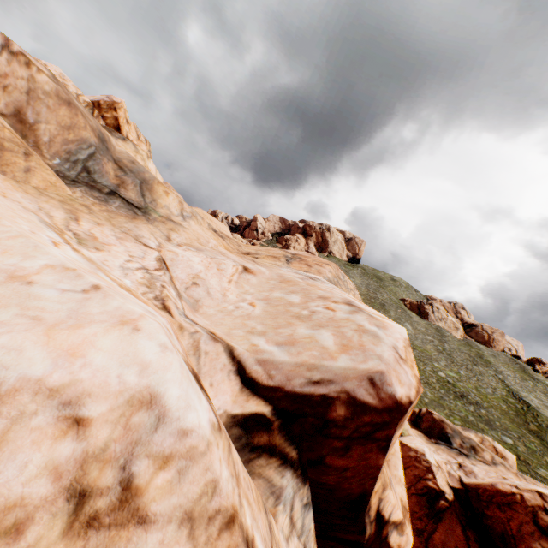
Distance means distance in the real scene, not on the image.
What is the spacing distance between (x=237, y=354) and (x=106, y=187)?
8.52 meters

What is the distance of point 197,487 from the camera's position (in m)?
2.88

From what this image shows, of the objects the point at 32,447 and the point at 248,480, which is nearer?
the point at 32,447

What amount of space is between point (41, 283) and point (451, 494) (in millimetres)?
25664

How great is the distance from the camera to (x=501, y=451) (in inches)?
1112

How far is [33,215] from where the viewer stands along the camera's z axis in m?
5.87

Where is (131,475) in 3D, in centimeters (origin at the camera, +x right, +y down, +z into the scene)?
(-133, 188, 255)

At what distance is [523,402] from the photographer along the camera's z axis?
4309 centimetres

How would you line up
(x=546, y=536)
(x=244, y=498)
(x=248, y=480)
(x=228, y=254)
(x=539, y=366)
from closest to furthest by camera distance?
(x=244, y=498) → (x=248, y=480) → (x=228, y=254) → (x=546, y=536) → (x=539, y=366)

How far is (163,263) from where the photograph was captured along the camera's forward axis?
798 cm

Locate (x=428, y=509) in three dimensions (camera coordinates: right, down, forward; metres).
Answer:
(9.93, 15.11, 17.61)

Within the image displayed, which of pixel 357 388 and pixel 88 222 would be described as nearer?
pixel 357 388

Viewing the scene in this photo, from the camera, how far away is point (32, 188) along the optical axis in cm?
759

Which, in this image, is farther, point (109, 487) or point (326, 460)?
point (326, 460)

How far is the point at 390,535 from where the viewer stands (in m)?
7.71

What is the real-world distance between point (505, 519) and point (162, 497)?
77.2 feet

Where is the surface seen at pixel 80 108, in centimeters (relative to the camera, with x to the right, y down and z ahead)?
(-741, -636, 1052)

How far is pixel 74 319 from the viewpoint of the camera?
9.58ft

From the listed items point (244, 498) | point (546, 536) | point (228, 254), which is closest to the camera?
point (244, 498)

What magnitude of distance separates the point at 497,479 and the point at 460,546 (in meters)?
7.75

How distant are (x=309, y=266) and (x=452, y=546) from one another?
1834 cm

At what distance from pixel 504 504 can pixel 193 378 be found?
2329 cm

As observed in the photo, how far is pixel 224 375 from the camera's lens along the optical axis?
5.76 m
